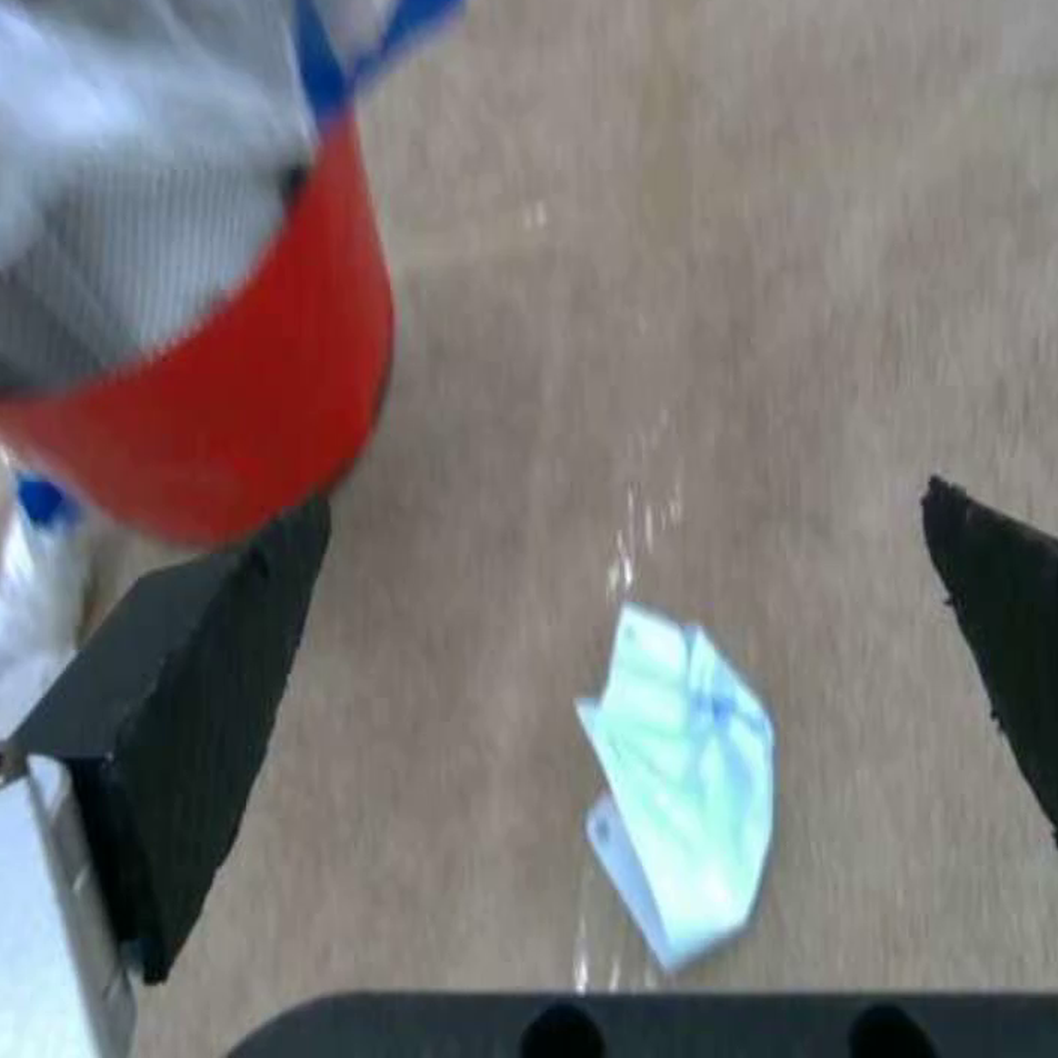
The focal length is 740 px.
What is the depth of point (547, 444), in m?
0.456
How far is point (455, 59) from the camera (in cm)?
65.5
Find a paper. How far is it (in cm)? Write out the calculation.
Position in the image: (682, 788)
Edges: (610, 798), (773, 747)
Apparent size = √((773 − 610)² + (798 − 747)²) = 171 px
True size ≈ 7.5 cm
Distance from the camera = focal length × true size ÷ apparent size = 740 × 7.5 ÷ 171 = 32.5 cm
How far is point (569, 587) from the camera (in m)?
0.411
